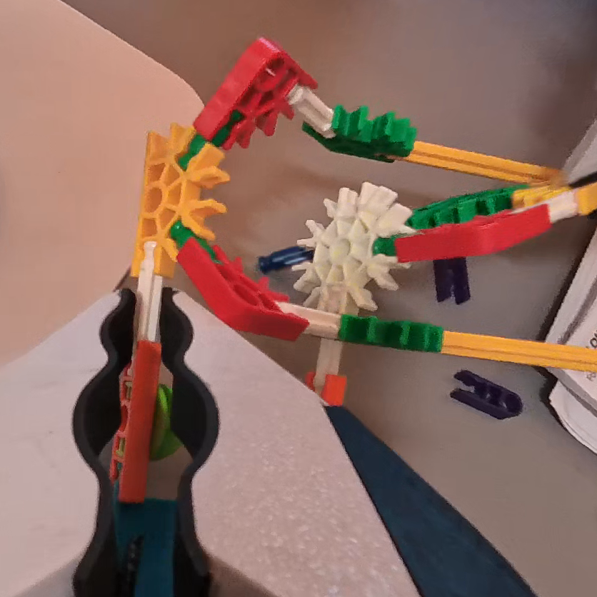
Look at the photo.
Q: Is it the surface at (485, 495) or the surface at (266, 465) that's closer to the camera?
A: the surface at (266, 465)
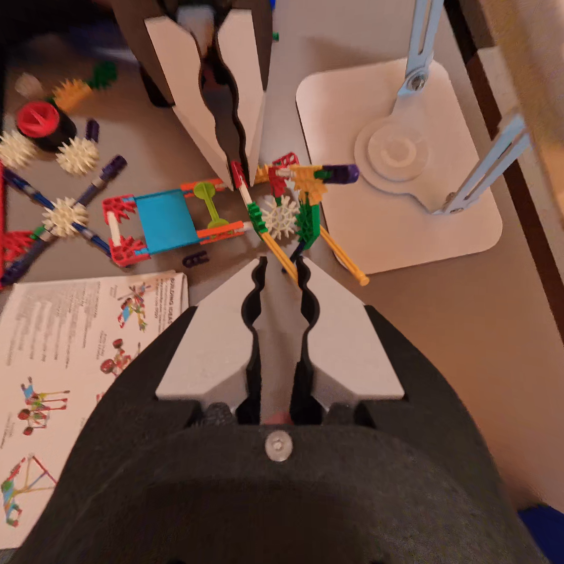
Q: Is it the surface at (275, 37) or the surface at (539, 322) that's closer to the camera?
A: the surface at (539, 322)
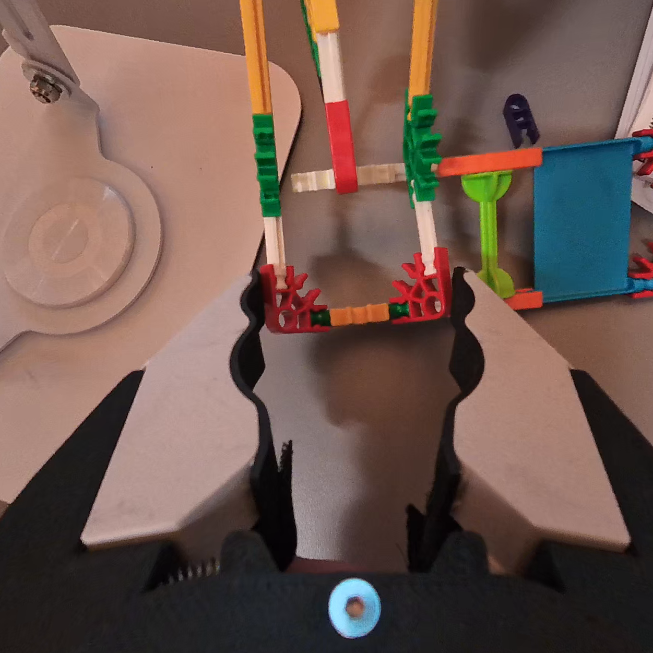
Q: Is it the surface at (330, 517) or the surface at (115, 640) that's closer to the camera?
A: the surface at (115, 640)
